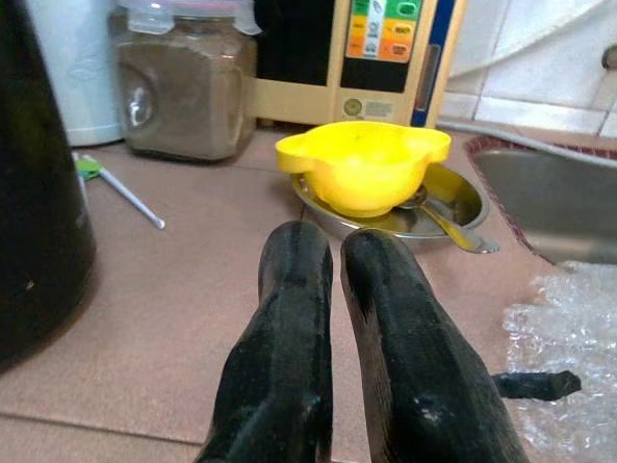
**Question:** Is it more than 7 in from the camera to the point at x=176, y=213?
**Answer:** yes

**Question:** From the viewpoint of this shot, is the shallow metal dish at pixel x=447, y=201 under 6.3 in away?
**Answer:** no

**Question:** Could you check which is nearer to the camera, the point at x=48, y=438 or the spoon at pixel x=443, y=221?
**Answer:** point at x=48, y=438

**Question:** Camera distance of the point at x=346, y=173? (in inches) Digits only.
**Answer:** 11.9

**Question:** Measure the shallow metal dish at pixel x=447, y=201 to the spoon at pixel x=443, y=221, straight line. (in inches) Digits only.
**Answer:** 3.0

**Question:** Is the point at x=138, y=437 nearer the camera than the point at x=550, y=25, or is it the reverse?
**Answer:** point at x=138, y=437

